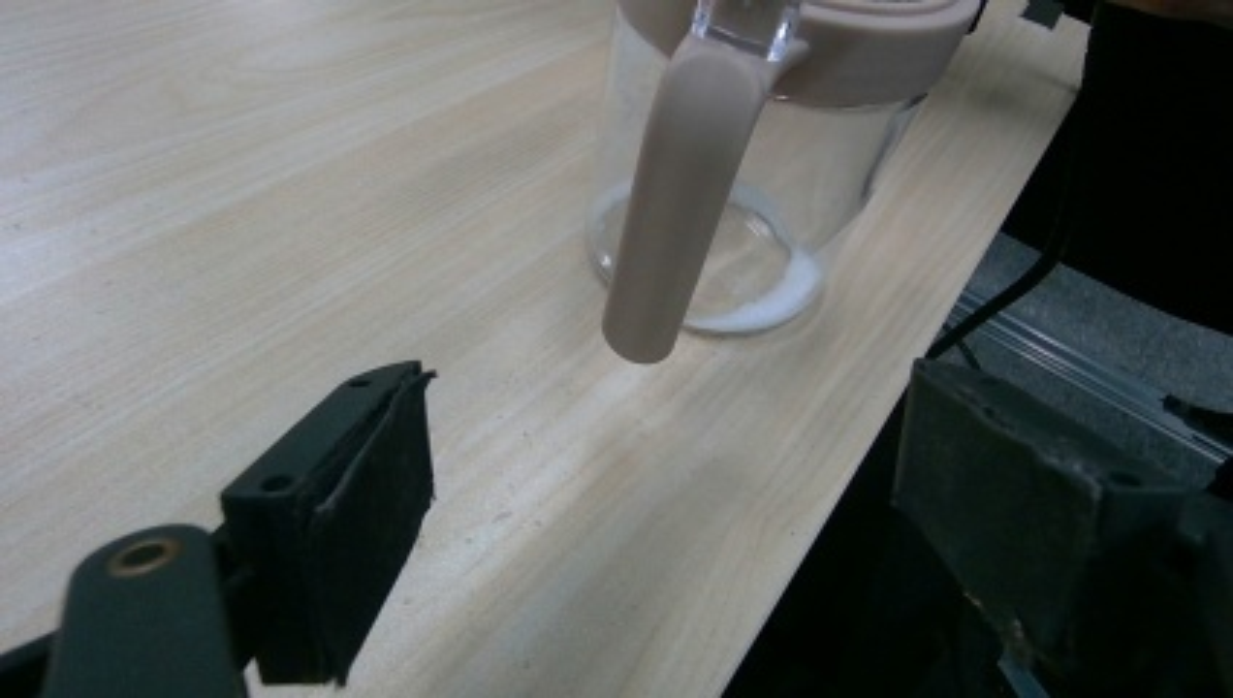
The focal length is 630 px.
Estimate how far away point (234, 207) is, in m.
0.19
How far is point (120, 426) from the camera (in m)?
0.14
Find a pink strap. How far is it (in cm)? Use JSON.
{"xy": [676, 205], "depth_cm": 11.6}
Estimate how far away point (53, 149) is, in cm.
19.3
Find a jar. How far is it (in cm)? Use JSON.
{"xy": [757, 187], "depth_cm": 14.5}
